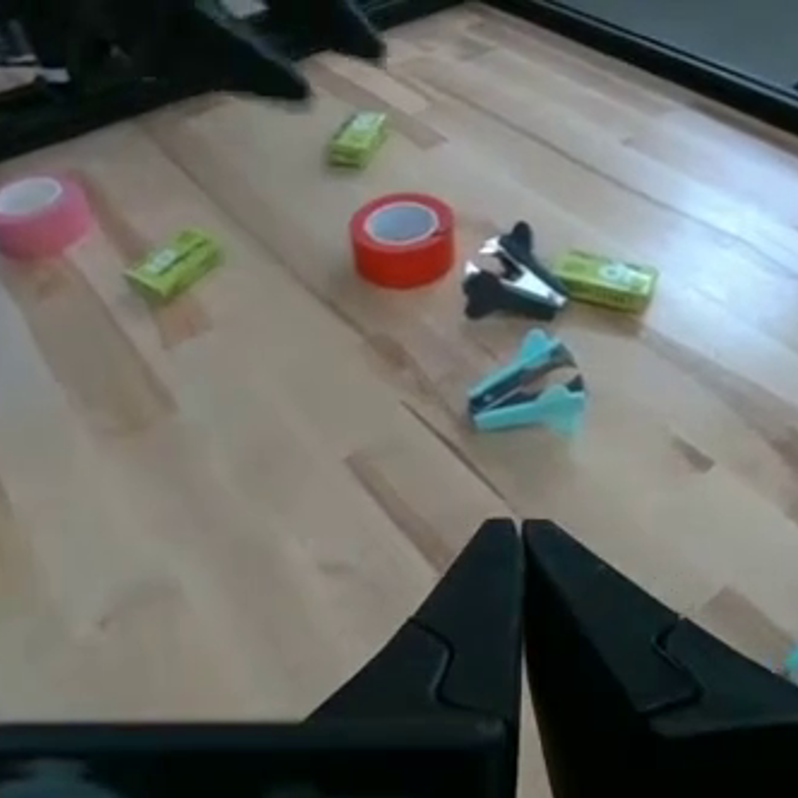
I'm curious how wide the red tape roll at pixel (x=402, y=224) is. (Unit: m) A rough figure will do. Roughly 0.06 metres.
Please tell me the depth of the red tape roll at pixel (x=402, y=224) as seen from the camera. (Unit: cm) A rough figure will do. Roughly 46 centimetres.
